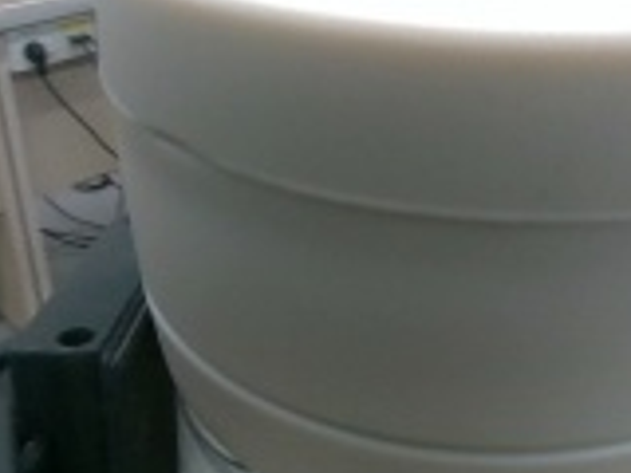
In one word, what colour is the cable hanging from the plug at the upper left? Black
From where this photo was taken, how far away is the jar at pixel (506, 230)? Close to 4.9 cm.
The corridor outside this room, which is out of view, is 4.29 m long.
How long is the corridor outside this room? The corridor outside this room is 4.29 m long.
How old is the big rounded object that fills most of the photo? The photo can't show how old that object is, so I can't tell.
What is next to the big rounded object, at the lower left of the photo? A dark block with a round hole in its top is next to it.
